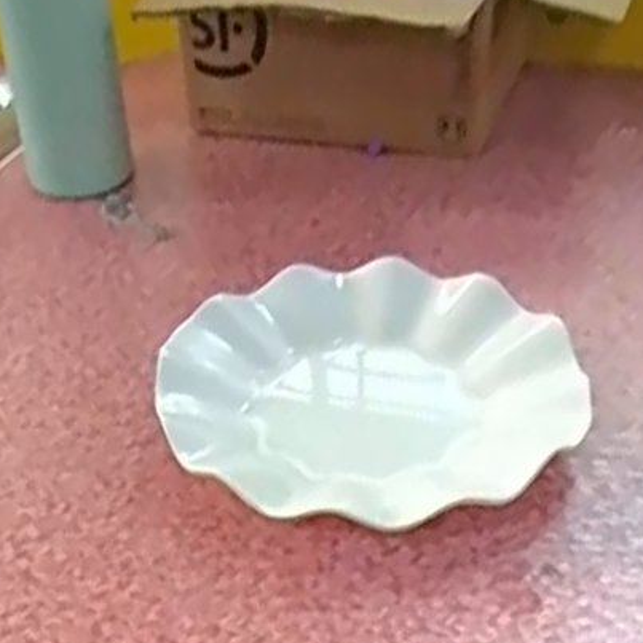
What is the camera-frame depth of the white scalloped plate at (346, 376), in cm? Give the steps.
Edge pixels: (153, 393), (591, 393)
Actual span across the line of sight ≈ 19.9 cm
Span in pixels = 591 - 153 = 438 px
Focal length ≈ 1130 px
Depth = focal length * actual span / span in pixels = 1130 * 19.9 / 438 = 51.3 cm
